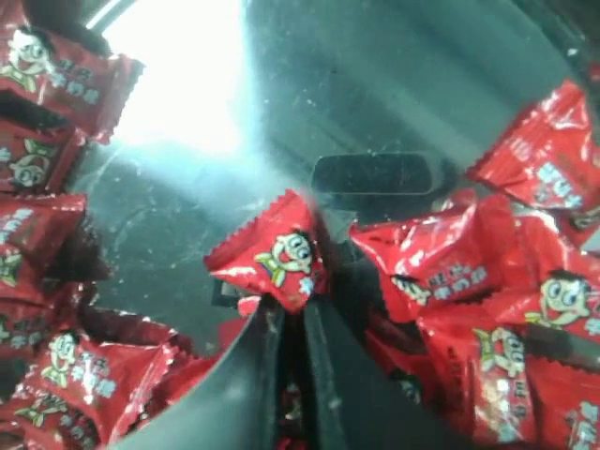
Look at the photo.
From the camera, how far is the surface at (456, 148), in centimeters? 12.3 centimeters
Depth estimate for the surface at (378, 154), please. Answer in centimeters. 12.8 centimeters
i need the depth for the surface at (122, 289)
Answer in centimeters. 14.6 centimeters
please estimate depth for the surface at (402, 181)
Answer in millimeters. 127 millimeters
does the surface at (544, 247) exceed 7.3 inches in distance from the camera no
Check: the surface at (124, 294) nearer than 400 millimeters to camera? yes
